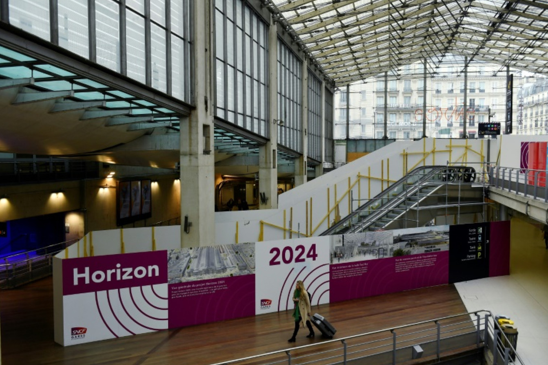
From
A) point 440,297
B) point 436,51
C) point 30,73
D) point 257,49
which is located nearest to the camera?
point 30,73

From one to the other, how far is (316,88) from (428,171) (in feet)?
62.2

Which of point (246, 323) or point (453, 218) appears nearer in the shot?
point (246, 323)

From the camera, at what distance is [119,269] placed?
439 inches

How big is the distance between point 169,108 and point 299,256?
522 cm

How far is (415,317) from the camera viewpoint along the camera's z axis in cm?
1288

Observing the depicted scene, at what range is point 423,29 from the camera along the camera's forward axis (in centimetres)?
3390

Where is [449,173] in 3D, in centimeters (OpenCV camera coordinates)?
(682, -34, 1935)

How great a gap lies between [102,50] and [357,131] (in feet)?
124

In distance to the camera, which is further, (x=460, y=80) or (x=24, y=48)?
(x=460, y=80)

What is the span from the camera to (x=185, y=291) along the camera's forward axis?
12032mm

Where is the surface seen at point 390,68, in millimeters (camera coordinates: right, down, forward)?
(10047, -9837, 42773)

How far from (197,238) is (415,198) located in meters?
8.55

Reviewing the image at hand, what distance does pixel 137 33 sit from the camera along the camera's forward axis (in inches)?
465

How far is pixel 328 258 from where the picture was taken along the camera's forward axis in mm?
13717

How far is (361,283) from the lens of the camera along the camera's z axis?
47.3 feet

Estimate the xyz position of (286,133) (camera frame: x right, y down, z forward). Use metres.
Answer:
(0.70, -2.75, 27.90)

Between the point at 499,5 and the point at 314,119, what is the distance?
47.6 feet

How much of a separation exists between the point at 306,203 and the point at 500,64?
96.9 feet

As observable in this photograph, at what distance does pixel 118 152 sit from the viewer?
18303mm

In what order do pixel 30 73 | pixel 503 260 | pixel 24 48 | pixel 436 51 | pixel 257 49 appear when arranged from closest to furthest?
pixel 24 48 < pixel 30 73 < pixel 503 260 < pixel 257 49 < pixel 436 51

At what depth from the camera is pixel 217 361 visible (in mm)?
10065
